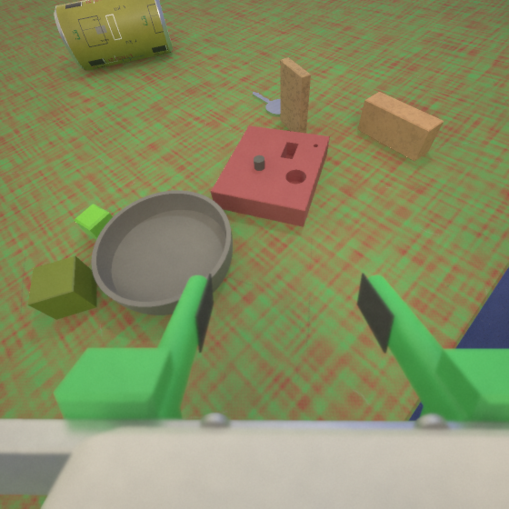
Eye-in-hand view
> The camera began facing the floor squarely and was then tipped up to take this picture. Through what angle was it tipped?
33°
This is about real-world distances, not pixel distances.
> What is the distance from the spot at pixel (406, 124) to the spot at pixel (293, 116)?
9.4 centimeters
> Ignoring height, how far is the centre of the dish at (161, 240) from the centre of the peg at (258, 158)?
9.5 centimeters
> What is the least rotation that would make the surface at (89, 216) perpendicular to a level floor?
90°
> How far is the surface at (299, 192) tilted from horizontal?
0°
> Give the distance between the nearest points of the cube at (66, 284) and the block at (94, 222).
2.7 centimeters
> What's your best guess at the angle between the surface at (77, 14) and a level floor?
34°
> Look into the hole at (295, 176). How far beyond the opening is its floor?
1.2 centimeters
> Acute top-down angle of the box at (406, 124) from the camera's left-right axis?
53°
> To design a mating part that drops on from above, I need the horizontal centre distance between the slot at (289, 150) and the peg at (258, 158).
3.0 centimeters
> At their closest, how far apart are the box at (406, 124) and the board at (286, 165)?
4.5 centimeters
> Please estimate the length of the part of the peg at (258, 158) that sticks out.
0.8 centimeters
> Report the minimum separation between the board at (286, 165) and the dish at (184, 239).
0.8 centimeters
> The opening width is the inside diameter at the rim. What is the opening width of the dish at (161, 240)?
8.6 centimeters
